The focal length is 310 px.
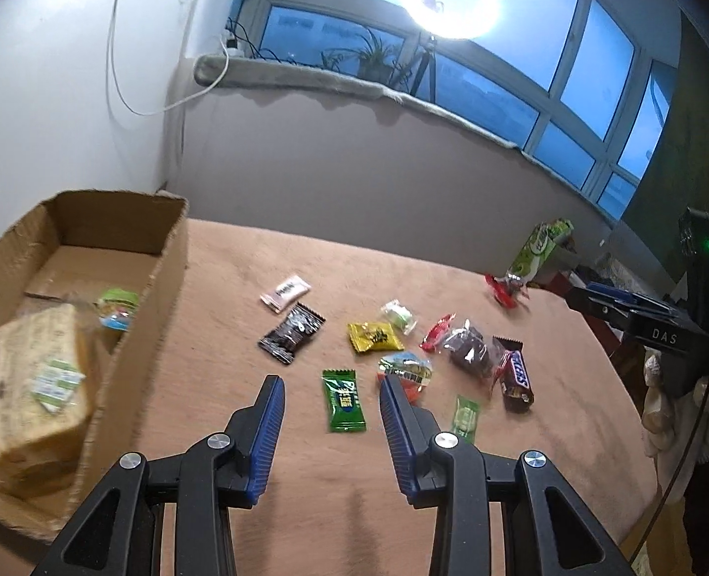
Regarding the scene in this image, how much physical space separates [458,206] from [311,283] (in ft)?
2.187

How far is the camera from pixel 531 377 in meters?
0.285

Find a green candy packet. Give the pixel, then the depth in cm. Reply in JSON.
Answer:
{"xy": [344, 407], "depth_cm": 19.3}

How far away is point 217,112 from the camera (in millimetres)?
555

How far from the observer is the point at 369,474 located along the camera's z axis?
0.163m

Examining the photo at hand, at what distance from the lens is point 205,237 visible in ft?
0.943

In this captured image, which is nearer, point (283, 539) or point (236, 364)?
point (283, 539)

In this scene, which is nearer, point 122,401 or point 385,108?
point 122,401

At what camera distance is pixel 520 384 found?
0.247 meters

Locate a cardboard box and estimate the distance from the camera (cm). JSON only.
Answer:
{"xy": [160, 293], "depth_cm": 16.8}

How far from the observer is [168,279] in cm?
18.3

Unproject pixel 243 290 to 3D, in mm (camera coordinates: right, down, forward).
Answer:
(-95, 2, 249)

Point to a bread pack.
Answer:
[37, 382]

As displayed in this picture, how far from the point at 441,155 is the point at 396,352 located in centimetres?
62.9

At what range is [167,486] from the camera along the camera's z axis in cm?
5.5

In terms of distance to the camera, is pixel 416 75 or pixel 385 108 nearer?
pixel 385 108

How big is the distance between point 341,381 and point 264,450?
13.5cm

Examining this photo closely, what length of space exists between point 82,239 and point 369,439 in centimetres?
31.8

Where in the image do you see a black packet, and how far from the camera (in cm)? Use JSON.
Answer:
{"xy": [291, 332], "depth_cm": 22.2}

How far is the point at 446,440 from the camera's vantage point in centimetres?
7.4

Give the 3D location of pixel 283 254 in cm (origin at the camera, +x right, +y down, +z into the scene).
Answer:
(-7.2, -3.4, 30.3)

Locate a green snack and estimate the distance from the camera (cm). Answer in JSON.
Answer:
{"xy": [116, 307], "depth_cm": 16.0}

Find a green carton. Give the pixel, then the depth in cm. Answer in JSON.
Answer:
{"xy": [539, 248], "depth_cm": 87.6}
